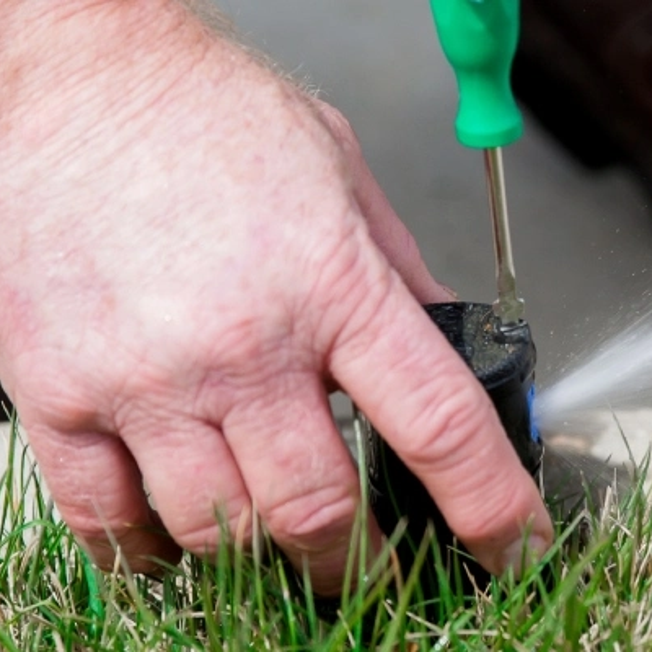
Side to side, the width of the screwdriver metal shaft near x=502, y=242 is about 0.4 cm.
Seen from the camera, the screwdriver metal shaft near x=502, y=242 lies at a depth of 49.7 cm.
